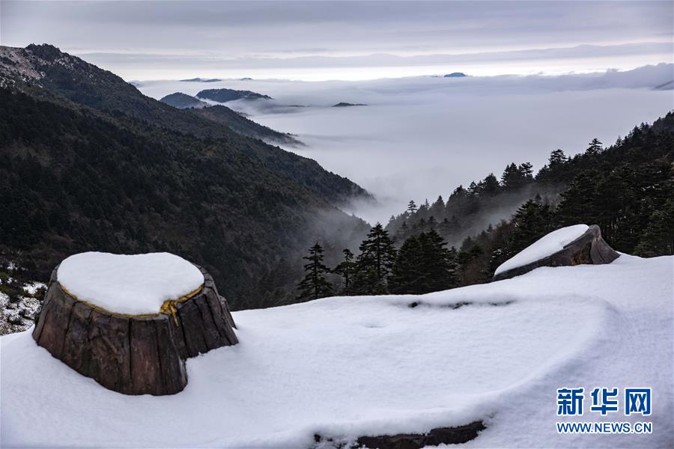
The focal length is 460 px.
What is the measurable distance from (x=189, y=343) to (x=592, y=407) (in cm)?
819

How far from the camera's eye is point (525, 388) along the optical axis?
905 cm

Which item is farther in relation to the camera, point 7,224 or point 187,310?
point 7,224

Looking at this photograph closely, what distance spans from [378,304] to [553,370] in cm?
621

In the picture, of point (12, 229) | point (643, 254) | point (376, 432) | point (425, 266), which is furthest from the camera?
point (12, 229)

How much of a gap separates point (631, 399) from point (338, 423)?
562 centimetres

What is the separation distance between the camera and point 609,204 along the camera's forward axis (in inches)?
1348

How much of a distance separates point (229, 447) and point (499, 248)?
42.7 meters

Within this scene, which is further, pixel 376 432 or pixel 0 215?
pixel 0 215

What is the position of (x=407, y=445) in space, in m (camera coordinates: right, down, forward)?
(1.27, 3.96, 8.29)

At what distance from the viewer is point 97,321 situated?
347 inches

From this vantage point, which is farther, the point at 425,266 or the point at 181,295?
the point at 425,266

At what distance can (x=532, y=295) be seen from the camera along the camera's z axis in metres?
13.0

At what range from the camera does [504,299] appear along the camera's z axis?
13227 mm

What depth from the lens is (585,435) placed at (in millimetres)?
8391

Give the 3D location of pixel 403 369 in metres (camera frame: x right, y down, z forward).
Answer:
(1.48, 3.23, 10.32)

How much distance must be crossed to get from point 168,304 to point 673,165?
44917 millimetres

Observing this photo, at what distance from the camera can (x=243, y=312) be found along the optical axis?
1526 centimetres

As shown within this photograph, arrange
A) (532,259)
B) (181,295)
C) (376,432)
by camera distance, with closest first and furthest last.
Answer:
(376,432) → (181,295) → (532,259)

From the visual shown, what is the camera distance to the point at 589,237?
1708 cm

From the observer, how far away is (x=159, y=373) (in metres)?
9.01

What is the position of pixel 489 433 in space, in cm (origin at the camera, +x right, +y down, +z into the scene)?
(278, 382, 845)

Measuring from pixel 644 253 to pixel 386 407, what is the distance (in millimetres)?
24839
